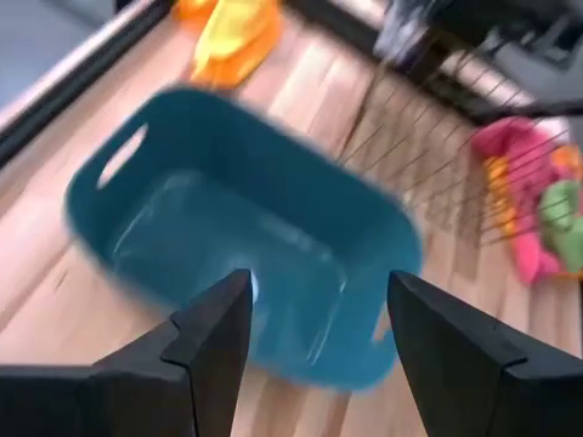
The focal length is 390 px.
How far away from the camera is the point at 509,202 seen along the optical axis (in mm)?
601

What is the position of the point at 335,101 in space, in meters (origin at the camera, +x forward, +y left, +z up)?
(0.592, -0.066, 0.176)

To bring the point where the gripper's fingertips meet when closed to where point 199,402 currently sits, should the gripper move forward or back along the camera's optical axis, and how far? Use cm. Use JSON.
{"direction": "back", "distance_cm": 4.8}

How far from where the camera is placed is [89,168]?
0.934 feet

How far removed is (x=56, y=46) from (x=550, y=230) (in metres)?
1.746

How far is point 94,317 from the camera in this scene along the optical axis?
0.347 m

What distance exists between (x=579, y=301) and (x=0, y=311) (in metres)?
0.730

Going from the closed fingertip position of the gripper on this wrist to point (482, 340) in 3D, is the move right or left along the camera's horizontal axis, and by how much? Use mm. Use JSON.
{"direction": "right", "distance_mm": 23}

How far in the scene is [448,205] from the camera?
0.577 m

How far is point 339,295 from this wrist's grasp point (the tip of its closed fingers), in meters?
0.342

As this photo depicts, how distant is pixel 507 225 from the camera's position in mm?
589

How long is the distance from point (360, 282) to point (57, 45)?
5.445ft

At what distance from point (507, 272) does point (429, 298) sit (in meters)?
0.554

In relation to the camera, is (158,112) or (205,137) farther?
(205,137)

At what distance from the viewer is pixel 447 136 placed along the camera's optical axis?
0.648m

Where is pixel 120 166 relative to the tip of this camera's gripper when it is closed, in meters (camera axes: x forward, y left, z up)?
(0.221, 0.153, 0.064)

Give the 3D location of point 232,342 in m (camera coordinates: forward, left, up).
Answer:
(0.081, 0.012, -0.026)

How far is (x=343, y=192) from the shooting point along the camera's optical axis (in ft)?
1.257

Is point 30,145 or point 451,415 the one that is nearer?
point 451,415

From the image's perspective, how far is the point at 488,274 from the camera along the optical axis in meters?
0.545

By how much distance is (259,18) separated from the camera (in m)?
0.558

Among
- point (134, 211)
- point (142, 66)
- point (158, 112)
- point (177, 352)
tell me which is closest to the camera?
point (177, 352)

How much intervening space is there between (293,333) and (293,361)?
0.028m

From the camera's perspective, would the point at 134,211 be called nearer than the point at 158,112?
No

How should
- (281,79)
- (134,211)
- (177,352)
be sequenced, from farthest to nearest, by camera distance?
(281,79) > (134,211) > (177,352)

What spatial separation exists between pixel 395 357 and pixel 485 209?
382 millimetres

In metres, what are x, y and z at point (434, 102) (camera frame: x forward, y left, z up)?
(0.676, -0.245, 0.199)
